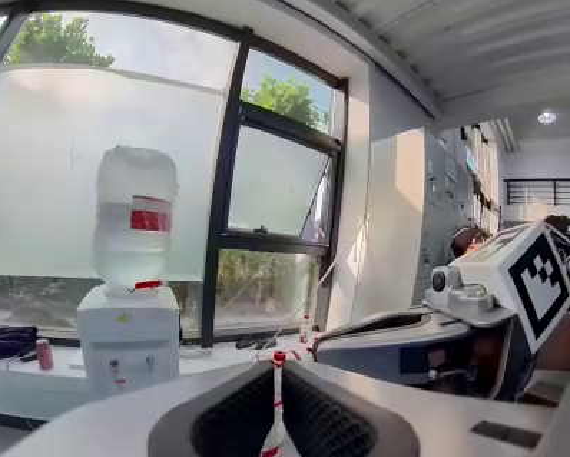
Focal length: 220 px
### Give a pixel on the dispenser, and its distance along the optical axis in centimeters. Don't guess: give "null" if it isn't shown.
x=129, y=341, 50.1 cm

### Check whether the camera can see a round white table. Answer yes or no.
no

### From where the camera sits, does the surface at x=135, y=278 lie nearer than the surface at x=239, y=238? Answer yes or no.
yes

